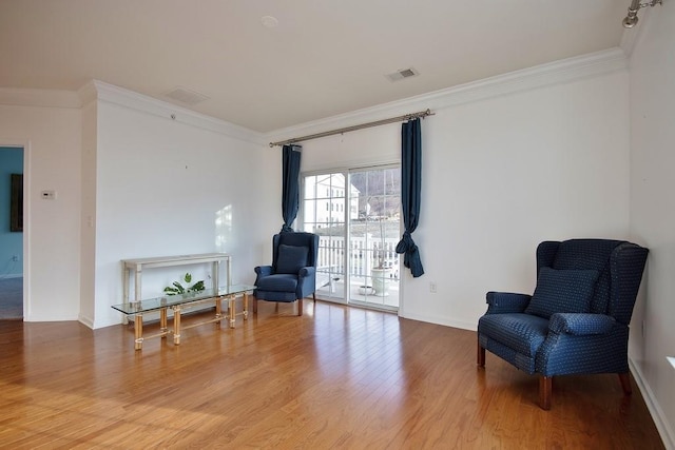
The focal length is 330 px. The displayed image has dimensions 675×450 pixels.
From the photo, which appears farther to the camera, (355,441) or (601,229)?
(601,229)

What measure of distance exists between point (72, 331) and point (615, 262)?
16.7ft

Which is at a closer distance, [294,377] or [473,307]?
[294,377]

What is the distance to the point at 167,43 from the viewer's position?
2.88 metres

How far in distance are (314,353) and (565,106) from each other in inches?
132

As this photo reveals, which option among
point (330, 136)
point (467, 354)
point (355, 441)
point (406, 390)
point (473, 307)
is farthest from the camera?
point (330, 136)

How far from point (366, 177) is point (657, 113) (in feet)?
10.0

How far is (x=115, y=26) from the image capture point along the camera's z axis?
8.68ft

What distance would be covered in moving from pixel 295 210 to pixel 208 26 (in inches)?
118

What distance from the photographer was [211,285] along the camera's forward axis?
192 inches

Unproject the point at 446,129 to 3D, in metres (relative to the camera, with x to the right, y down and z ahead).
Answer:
(1.29, -1.13, 3.90)

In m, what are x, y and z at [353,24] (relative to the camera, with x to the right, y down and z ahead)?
(0.13, -1.59, 2.62)

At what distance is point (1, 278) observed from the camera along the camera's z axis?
6.41m

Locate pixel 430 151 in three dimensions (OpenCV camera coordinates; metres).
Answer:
(1.13, -0.90, 4.01)

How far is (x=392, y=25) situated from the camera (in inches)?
104

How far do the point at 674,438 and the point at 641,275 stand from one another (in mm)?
988

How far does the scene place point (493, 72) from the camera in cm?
340

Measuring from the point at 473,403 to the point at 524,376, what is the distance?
68 centimetres

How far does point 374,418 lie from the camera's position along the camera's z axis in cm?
201

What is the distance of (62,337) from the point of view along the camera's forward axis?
3406 mm

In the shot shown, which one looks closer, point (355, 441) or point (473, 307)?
point (355, 441)

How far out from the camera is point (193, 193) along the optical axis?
471cm

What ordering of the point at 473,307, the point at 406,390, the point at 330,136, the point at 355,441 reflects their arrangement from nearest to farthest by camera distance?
the point at 355,441 < the point at 406,390 < the point at 473,307 < the point at 330,136
